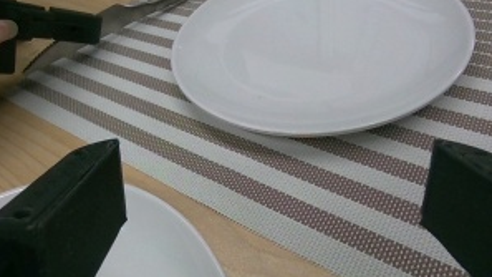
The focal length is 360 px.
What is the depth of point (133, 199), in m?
0.176
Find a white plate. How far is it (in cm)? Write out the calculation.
Location: (325, 45)
Edge pixels: (173, 48), (472, 48)
Size in the image = 472 - 173 = 299 px
True size ≈ 19.4 cm
Depth = focal length · true size / size in the image = 360 · 19.4 / 299 = 23.4 cm
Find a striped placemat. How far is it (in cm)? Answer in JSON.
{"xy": [325, 194], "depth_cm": 18.3}
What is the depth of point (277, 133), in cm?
19.2
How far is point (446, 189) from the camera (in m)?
0.087
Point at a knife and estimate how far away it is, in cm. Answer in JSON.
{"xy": [120, 14], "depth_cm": 32.0}
